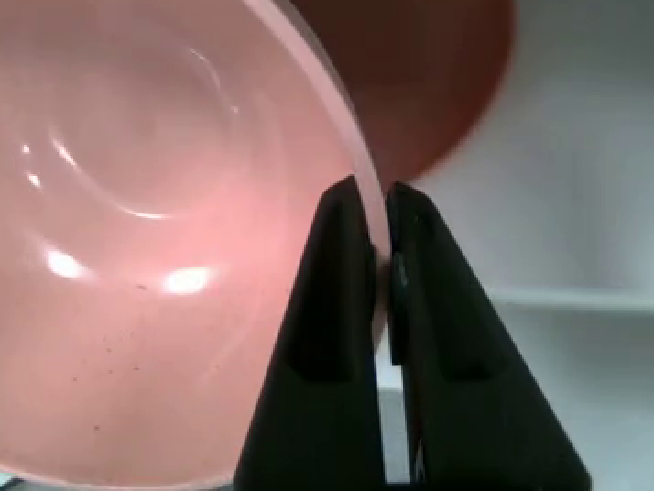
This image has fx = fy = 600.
Seen from the camera, point (587,226) lies at a depth of 188 millimetres.
The camera is separated from point (576,138) by 196 millimetres.
Measured in 3D, the distance from point (52,44) to the pink bowl at (63,198) is 44 millimetres.
From the lens, point (21,140) is about 161 millimetres away.
